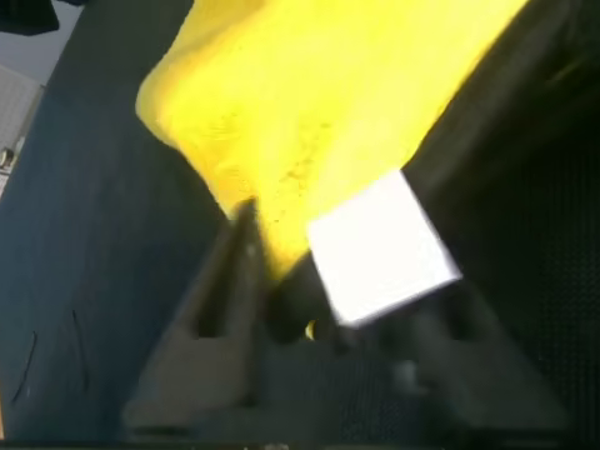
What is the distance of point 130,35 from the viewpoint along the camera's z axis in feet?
0.952

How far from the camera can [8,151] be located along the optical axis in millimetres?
1924

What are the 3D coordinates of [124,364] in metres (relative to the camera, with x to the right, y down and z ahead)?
(-0.091, 0.072, 0.207)

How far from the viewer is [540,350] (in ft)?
0.327

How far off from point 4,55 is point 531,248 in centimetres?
44.6

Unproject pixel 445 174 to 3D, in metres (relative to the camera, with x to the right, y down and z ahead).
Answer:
(0.029, -0.010, 0.081)

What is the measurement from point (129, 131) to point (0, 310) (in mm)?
215

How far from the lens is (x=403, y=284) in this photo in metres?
0.074

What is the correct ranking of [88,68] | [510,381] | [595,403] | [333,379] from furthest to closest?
[88,68]
[333,379]
[595,403]
[510,381]

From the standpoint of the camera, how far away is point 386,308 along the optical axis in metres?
0.073

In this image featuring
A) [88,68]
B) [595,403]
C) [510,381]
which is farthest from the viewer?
[88,68]

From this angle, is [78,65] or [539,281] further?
[78,65]

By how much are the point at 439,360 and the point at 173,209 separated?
0.549 ft

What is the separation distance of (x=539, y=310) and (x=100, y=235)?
23.9 cm

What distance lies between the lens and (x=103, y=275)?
24.1cm

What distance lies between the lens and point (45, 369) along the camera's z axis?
26.2 centimetres

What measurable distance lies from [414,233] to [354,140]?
0.030 m

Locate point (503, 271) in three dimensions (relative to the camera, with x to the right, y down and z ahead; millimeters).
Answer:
(55, 13, 109)

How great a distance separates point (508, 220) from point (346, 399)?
0.073 m

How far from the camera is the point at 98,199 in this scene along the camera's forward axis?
26.4cm

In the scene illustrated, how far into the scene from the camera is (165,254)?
205 millimetres

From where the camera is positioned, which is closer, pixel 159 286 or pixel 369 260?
pixel 369 260
